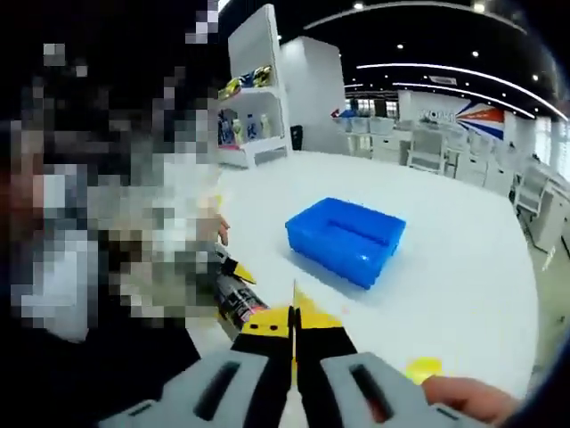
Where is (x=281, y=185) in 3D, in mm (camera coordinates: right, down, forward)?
(-60, -130, 845)

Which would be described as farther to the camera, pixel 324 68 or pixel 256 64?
pixel 324 68

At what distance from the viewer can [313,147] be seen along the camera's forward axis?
111.47 inches

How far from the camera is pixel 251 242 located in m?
0.499

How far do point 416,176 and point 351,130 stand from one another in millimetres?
2029

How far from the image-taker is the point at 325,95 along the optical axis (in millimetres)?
2613

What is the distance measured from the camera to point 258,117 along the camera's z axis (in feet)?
4.338

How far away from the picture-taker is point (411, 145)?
1.901 meters

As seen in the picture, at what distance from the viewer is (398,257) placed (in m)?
0.381

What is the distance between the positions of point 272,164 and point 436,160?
191.0 centimetres

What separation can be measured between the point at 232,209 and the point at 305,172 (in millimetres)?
464

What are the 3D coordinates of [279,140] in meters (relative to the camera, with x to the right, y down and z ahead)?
(-0.115, -0.532, 1.277)

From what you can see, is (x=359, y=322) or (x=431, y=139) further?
(x=431, y=139)

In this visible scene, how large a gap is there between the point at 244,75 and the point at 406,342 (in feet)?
4.941

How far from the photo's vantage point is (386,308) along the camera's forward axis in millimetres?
279

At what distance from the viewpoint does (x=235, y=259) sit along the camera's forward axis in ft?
1.458

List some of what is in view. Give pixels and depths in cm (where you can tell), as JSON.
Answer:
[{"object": "blue plastic box", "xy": [346, 239], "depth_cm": 45.9}, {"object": "yellow chip", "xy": [425, 368]}]

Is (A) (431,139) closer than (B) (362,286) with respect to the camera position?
No
